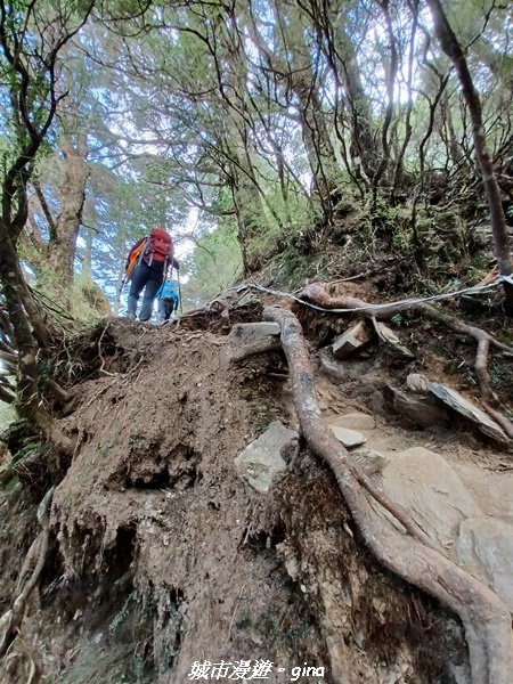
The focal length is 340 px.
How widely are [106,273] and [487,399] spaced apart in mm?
16513

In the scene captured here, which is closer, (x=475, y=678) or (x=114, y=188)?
(x=475, y=678)

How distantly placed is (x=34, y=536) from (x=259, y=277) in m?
4.37

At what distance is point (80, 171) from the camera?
27.1ft

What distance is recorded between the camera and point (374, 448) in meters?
2.58

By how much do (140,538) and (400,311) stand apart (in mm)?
3038

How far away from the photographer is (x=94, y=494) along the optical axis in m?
2.71

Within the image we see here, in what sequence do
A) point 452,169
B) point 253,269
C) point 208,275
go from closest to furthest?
point 452,169, point 253,269, point 208,275

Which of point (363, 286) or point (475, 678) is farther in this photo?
point (363, 286)

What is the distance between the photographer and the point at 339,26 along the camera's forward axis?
407cm

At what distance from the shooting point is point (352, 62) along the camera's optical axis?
4.88 m

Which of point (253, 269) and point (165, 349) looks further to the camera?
point (253, 269)

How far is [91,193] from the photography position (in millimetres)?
10656

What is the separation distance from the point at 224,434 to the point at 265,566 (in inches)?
40.5

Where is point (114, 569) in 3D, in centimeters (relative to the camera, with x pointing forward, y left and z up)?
(255, 108, -173)

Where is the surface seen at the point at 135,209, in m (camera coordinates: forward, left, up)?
(9.20, 3.32, 3.63)

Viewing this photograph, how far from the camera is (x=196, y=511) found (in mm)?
2393

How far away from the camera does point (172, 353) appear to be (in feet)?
12.0

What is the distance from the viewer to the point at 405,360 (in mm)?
3150

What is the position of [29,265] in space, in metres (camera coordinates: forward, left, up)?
(6.62, 4.48, 1.52)

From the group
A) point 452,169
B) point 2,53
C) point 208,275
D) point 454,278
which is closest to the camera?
point 2,53

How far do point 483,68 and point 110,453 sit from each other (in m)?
5.49

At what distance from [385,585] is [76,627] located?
91.6 inches
